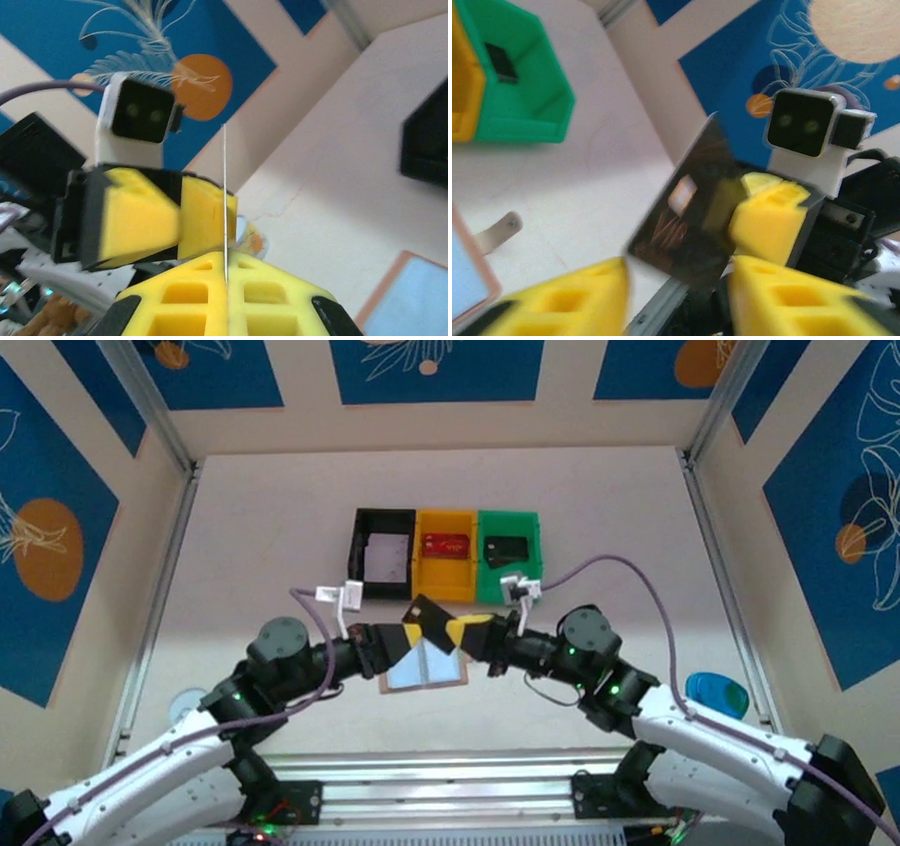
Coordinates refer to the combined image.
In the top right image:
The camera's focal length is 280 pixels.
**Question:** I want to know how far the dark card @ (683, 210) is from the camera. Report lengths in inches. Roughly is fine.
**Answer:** Somewhere near 4 in.

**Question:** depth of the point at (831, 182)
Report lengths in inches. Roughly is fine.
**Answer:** Approximately 8 in.

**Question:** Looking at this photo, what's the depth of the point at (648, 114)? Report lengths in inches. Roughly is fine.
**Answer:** 32 in or so.

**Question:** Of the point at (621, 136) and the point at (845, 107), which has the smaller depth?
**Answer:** The point at (845, 107) is nearer the lens.

